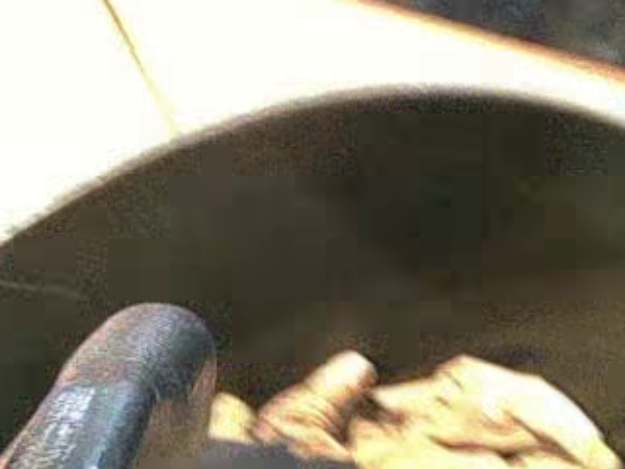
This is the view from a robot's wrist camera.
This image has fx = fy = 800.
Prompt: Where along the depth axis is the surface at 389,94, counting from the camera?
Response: ~254 mm

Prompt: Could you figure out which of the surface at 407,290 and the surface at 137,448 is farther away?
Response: the surface at 407,290

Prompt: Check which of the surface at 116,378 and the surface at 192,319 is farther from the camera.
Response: the surface at 192,319

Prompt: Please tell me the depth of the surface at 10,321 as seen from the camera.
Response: ~285 mm

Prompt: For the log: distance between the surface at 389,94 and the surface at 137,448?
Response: ~198 mm

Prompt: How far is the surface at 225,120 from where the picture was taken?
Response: ~275 mm

